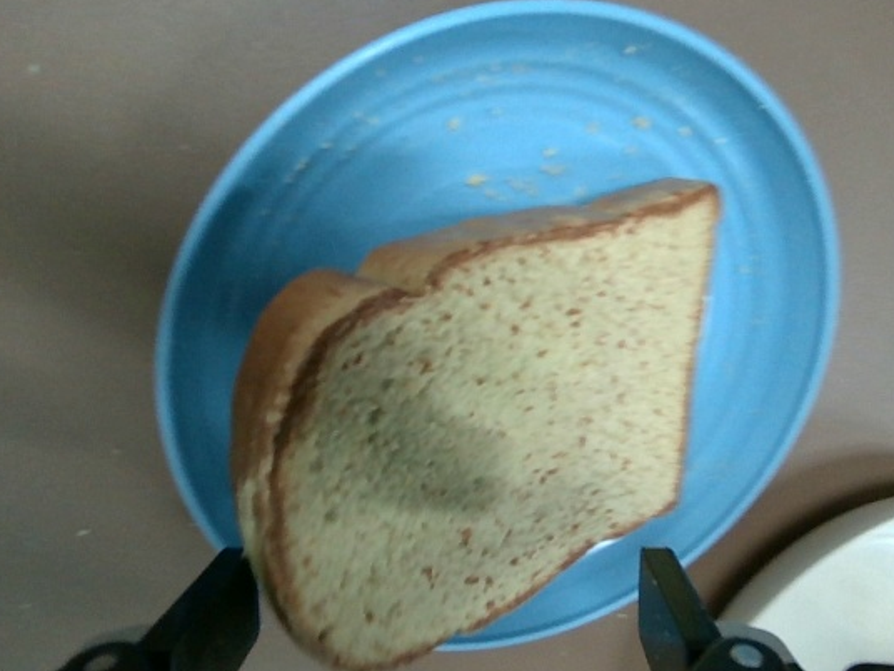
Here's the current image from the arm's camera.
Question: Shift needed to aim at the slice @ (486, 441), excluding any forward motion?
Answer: 0.009 m to the right, 0.033 m up

